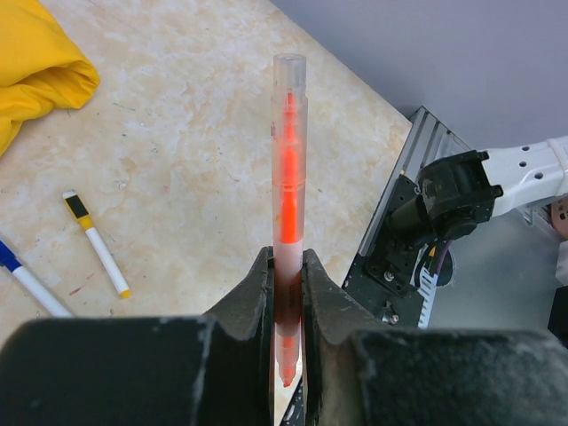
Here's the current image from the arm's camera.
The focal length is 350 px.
**Along the viewing direction, how far away is the spot at pixel (129, 245) (centimeters)?**
33.3

**Along the viewing direction, how far away is the black-banded pen @ (98, 248) (centimeters)?**
31.2

**Along the viewing direction, how far away is the spot at pixel (545, 215) (centimeters)?**
72.9

